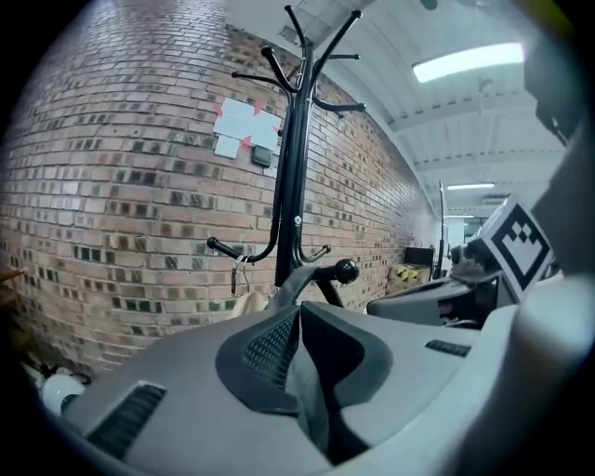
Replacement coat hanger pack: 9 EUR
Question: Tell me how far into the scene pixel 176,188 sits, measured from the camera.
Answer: 389 mm

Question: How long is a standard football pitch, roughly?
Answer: A standard football pitch is about 105 metres long.

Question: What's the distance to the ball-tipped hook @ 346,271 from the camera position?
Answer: 114 mm

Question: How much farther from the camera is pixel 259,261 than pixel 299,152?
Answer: 375 mm

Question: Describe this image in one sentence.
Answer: A fisheye view past a grey and black gripper shows a black coat stand with curved hooks in front of a brick wall, with strip lights on the ceiling and a black-and-white marker at the right.

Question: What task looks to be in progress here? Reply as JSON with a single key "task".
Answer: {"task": "possibly handling a hanger or garment at a coat stand"}

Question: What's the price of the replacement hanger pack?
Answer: 9 EUR

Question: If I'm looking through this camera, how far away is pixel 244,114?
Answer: 487 mm

